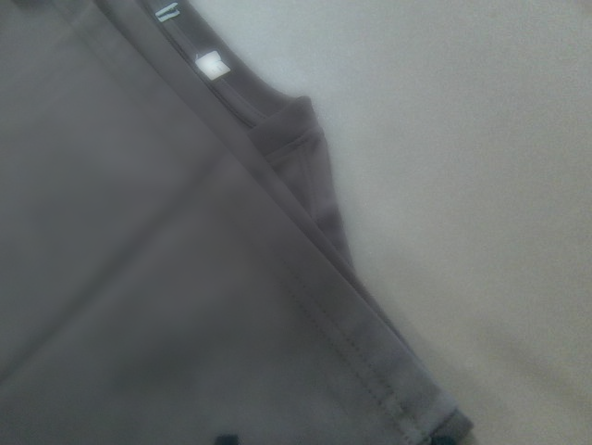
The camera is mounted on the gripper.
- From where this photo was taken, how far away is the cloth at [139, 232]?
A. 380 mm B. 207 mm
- B.
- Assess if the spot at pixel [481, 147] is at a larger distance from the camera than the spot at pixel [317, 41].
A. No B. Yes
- A.
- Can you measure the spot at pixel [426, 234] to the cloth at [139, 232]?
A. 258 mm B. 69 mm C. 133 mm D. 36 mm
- C.
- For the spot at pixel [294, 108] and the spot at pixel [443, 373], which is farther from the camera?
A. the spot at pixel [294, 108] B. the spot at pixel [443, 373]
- A.
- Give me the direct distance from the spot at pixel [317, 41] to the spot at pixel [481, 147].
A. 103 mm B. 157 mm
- A.
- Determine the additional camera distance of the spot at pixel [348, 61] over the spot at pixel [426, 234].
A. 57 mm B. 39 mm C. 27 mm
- B.
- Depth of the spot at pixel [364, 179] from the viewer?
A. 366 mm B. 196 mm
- B.
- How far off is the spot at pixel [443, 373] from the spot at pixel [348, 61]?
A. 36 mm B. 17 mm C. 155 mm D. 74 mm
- C.
